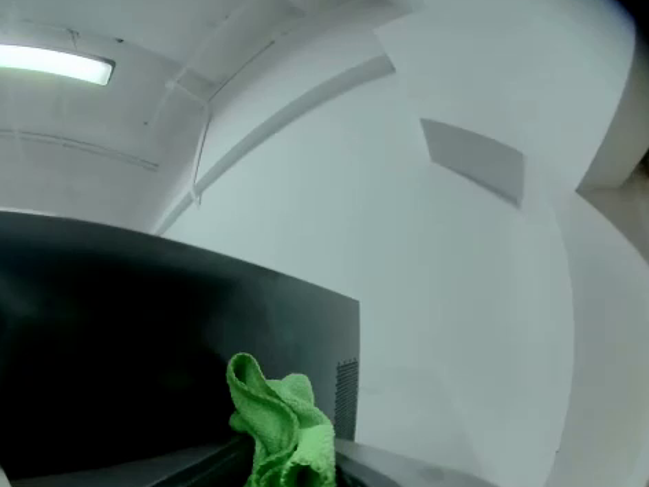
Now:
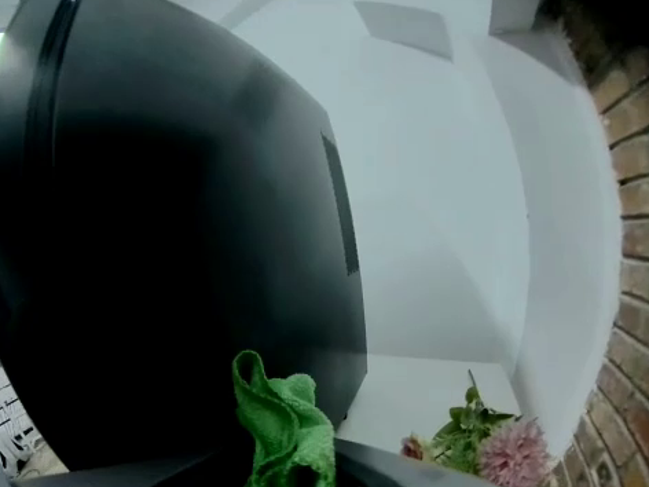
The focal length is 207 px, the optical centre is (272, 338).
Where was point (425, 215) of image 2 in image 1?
[447, 397]
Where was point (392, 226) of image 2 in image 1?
[409, 399]
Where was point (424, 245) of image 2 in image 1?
[437, 429]
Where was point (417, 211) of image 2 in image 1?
[440, 390]
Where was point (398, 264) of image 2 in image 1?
[404, 440]
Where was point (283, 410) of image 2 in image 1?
on the gripper
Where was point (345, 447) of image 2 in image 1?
on the gripper
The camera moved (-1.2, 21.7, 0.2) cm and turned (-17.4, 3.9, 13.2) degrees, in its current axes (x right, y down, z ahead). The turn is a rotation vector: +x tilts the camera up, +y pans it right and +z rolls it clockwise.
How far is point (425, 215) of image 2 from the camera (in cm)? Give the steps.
Same point in image 1: (447, 397)
Lens distortion: too large to triangulate
Depth by eye ≈ 38.1 cm
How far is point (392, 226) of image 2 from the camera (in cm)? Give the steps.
Same point in image 1: (409, 399)
Lens distortion: too large to triangulate
Depth by eye ≈ 43.9 cm
